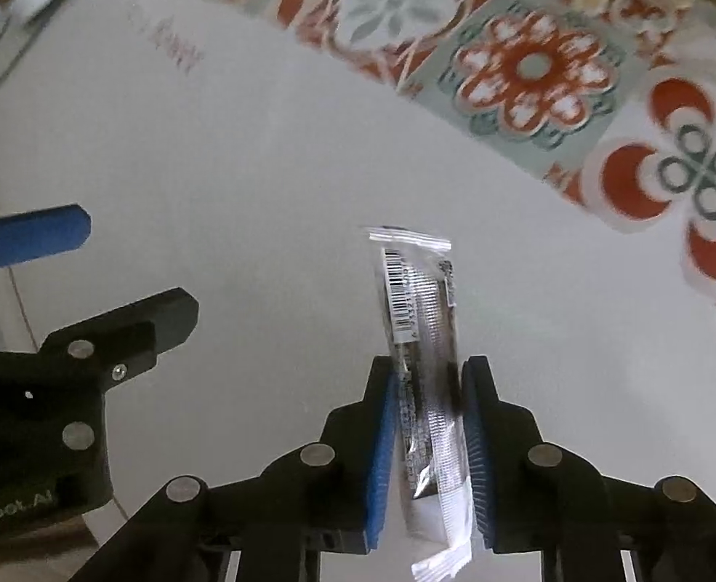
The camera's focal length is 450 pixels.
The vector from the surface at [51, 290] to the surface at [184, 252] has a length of 13.0 centimeters.
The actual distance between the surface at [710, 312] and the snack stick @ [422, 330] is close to 11.9 centimeters.
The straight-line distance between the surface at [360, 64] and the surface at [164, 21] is 19.7 centimeters.
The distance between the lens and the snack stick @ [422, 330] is 11.4 centimeters.
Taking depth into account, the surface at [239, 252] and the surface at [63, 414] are 13.8 centimeters apart.
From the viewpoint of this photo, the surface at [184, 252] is 21.7 centimeters away.
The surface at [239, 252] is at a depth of 20.5 centimeters.
